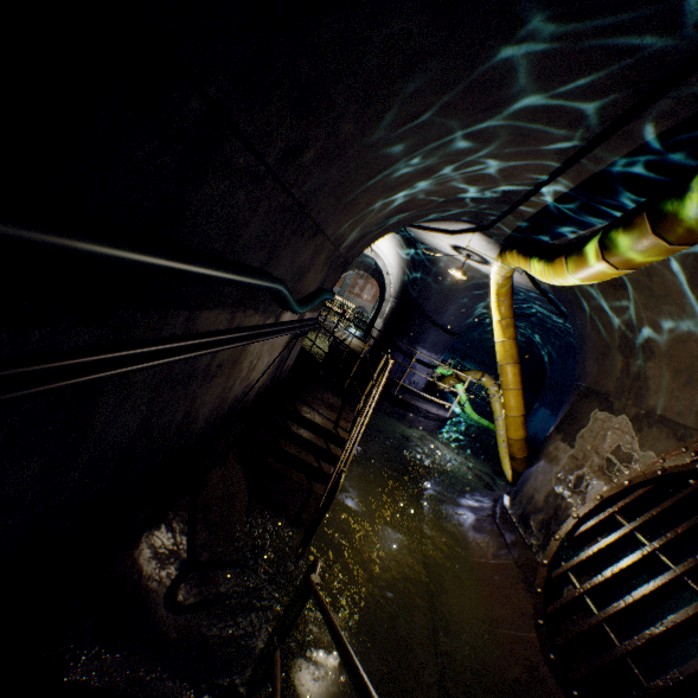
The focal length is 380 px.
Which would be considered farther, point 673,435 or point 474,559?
point 474,559

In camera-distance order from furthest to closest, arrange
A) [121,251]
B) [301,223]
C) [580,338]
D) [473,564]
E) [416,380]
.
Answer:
[416,380]
[580,338]
[473,564]
[301,223]
[121,251]

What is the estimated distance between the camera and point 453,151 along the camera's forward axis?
3481 mm

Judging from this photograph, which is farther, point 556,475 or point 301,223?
point 556,475

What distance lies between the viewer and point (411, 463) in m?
8.68

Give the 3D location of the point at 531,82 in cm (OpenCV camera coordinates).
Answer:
(119, -174, 249)

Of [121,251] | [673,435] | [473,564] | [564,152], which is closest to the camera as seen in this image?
[121,251]

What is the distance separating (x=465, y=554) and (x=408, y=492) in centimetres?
166

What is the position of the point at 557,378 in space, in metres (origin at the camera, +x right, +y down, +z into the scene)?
(7.80, 1.11, 14.30)

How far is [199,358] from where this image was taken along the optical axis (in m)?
2.71

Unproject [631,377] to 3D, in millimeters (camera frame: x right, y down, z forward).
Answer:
(3777, 381, 5131)

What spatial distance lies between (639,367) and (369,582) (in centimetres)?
435

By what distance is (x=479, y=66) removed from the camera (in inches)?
88.4

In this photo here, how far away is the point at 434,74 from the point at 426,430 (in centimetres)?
990

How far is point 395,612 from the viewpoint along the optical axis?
13.6 ft

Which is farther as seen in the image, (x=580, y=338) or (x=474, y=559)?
(x=580, y=338)

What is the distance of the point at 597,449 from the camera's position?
17.5 feet

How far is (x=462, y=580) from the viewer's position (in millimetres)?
5045

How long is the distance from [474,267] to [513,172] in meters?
5.75

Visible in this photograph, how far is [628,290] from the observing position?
4845mm

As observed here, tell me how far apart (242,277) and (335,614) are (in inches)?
134

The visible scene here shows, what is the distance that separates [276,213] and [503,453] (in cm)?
1089

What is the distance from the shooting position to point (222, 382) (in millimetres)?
3497
